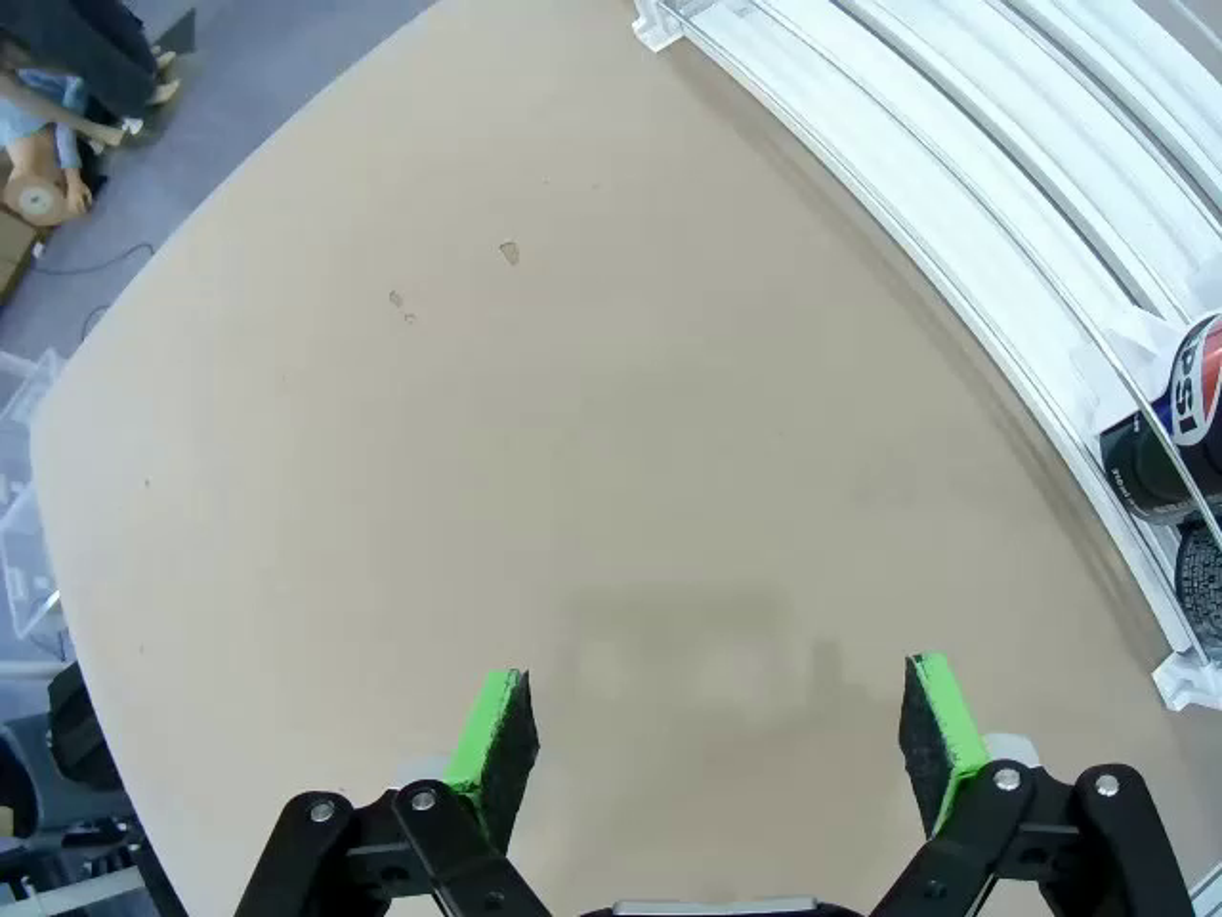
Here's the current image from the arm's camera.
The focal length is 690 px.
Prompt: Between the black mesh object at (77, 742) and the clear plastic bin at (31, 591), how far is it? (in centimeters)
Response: 60.0

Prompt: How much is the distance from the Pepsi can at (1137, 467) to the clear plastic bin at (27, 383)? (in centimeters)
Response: 217.7

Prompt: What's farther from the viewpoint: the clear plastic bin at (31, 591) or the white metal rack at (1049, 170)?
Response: clear plastic bin

